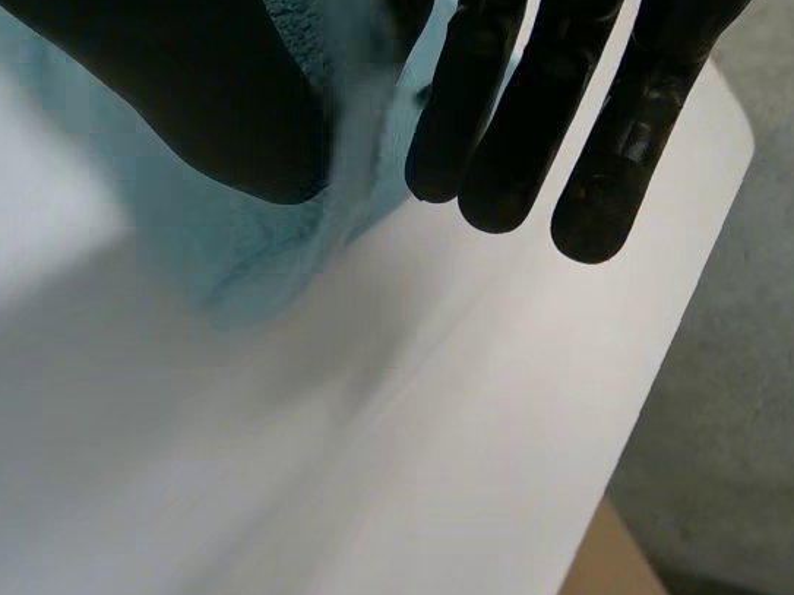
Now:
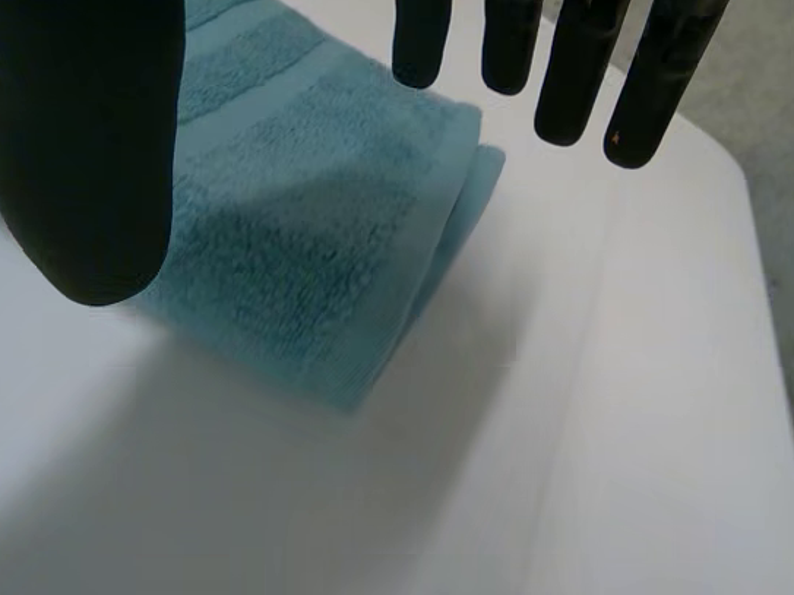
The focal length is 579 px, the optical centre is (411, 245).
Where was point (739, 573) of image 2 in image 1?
[573, 408]
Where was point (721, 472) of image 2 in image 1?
[594, 352]
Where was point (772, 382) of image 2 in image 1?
[672, 314]
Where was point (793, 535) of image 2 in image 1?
[625, 406]
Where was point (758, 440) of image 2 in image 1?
[635, 345]
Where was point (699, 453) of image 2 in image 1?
[584, 335]
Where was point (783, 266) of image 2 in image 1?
[757, 242]
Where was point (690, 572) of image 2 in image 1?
[541, 394]
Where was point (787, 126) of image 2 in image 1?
out of view
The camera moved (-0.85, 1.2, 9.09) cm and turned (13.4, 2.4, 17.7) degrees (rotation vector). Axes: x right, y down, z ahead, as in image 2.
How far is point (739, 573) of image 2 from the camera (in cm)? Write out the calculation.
Match in image 1: (573, 408)
Lens distortion: small
Without the rotation = (573, 408) rotated by (-13.4, -2.4, -17.7) degrees = (627, 501)
Parallax in x = 627 - 739 = -112 px
Pixels from centre = 627 - 411 = 216 px
Depth = (focal length * move right - pixels from centre * move ahead) / parallax = (579 * (-0.85) - 216 * 9.09) / (-112) = (-492.15 - 1963.44) / (-112) = -2455.59 / (-112) = 21.9 cm
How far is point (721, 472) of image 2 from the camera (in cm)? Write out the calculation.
Match in image 1: (594, 352)
Lens distortion: small
Without the rotation = (594, 352) rotated by (-13.4, -2.4, -17.7) degrees = (625, 434)
Parallax in x = 625 - 721 = -96 px
Pixels from centre = 625 - 411 = 214 px
Depth = (focal length * move right - pixels from centre * move ahead) / parallax = (579 * (-0.85) - 214 * 9.09) / (-96) = (-492.15 - 1945.26) / (-96) = -2437.41 / (-96) = 25.4 cm
